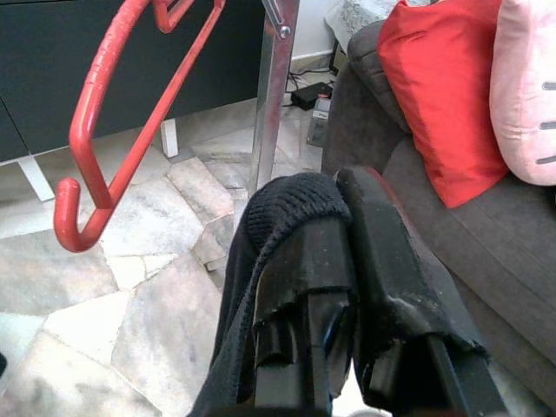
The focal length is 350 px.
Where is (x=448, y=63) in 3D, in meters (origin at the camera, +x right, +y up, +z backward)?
(0.270, 0.225, -0.566)

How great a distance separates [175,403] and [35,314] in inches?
14.61

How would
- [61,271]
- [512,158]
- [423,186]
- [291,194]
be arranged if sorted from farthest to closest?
1. [61,271]
2. [423,186]
3. [512,158]
4. [291,194]

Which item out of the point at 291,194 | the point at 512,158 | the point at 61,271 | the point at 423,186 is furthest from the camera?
the point at 61,271

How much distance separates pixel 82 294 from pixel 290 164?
728 mm

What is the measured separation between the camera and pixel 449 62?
0.566 m

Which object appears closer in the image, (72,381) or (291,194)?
(291,194)

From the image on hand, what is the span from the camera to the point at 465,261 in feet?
2.204

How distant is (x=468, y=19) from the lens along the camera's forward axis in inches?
22.23

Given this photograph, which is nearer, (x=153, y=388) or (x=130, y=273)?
(x=153, y=388)

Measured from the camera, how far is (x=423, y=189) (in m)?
0.687

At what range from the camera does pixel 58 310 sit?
0.777 metres

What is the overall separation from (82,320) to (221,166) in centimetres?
59.7

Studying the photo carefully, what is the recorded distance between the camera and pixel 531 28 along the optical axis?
0.475 meters

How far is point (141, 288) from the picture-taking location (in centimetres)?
83.9

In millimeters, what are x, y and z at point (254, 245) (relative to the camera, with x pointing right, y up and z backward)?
(-6, -10, -83)

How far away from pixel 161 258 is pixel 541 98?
83.7 cm

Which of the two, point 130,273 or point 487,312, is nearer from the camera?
point 487,312

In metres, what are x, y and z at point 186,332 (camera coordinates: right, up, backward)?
(-0.214, -0.290, -0.785)

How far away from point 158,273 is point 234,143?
554 mm

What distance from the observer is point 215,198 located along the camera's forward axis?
1.063m

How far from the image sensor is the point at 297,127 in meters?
1.373

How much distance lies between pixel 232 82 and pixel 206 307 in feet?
1.995
